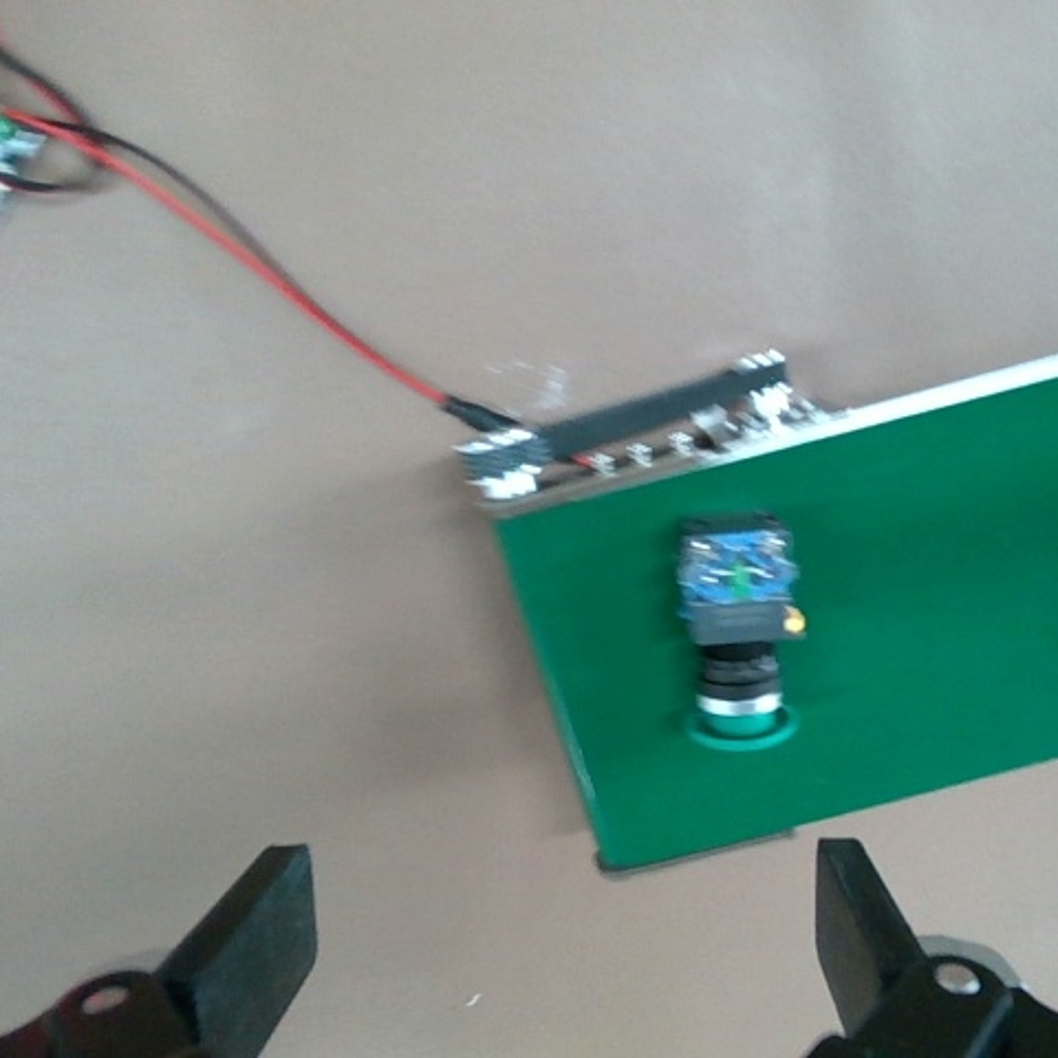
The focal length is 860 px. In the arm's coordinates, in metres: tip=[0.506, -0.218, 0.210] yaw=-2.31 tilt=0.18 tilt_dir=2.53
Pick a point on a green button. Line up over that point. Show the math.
Green button: pixel (739, 629)
Going straight down, the gripper lands at: (585, 600)
Offset right in the picture: about 0.053 m
Offset up in the picture: about -0.007 m
Picture right, in the arm's axes = (cos(yaw), sin(yaw)) = (cos(-2.31), sin(-2.31)) = (-0.674, -0.739)
Picture up, in the arm's axes = (-sin(yaw), cos(yaw)) = (0.739, -0.674)
Move = offset right * picture right + offset up * picture up = 0.053 * (-0.674, -0.739) + (-0.007) * (0.739, -0.674) = (-0.041, -0.034) m
Target = tip + move = (0.506, -0.218) + (-0.041, -0.034) = (0.465, -0.252) m
Distance to move = sqrt((-0.041)^2 + (-0.034)^2) = 0.053 m
Already lined up (within 0.02 m)? 0.053 >= 0.02, so no
